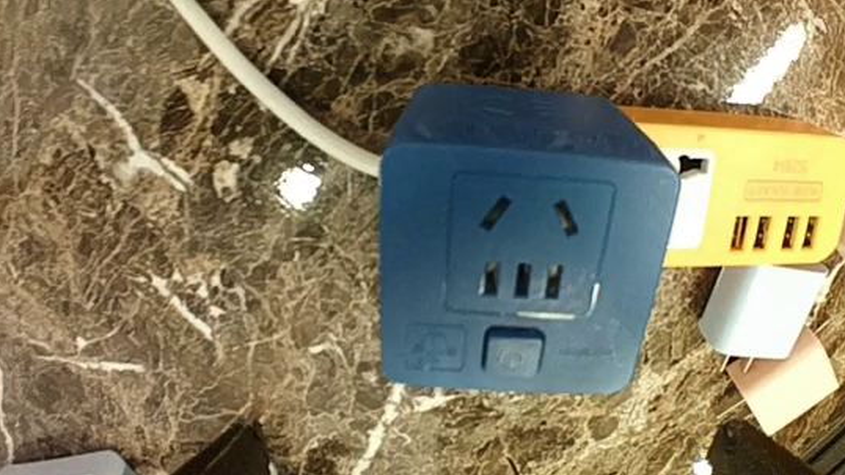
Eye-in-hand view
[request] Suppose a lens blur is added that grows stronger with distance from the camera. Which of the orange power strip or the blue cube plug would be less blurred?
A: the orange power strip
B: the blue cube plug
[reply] B
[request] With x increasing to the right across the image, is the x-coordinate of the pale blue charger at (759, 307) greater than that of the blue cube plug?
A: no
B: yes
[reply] B
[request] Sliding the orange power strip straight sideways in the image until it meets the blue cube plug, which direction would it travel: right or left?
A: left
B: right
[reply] A
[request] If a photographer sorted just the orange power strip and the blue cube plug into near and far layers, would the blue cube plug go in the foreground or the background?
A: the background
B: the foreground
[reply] B
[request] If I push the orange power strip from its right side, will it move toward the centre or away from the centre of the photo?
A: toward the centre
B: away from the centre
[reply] A
